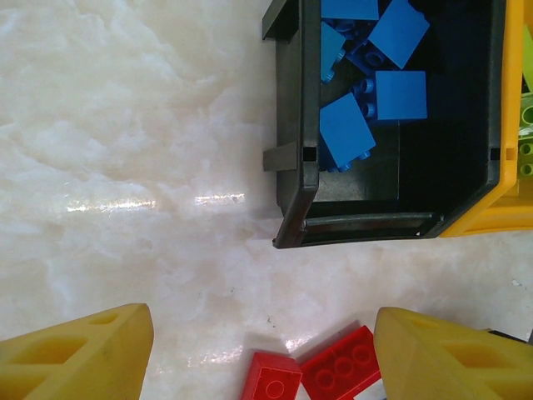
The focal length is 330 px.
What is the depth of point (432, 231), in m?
0.222
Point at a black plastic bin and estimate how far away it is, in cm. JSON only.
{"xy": [431, 167], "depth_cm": 22.3}
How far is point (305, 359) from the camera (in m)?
0.250
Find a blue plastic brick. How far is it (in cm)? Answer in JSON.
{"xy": [402, 27], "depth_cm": 21.3}
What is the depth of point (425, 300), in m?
0.273
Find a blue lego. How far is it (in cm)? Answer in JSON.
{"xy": [346, 139], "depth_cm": 20.9}
